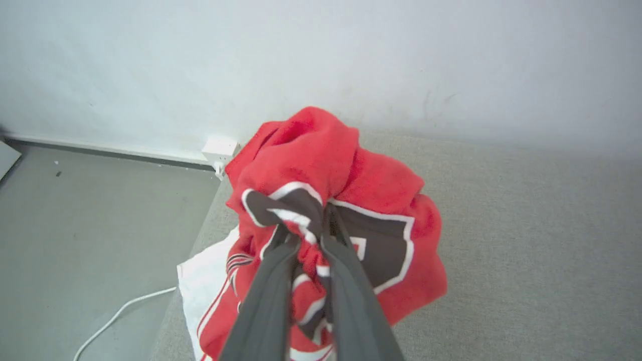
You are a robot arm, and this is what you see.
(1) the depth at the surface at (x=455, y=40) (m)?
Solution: Estimated at 0.34 m.
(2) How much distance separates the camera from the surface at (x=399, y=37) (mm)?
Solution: It's about 357 mm away.
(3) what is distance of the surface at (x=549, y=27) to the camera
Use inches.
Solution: Roughly 11 in from the viewpoint.
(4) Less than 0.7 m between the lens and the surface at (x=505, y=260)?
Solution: yes
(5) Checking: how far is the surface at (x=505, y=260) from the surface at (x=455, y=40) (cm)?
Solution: The distance is about 29 cm.
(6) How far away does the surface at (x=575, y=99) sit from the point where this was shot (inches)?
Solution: 14 in or so.
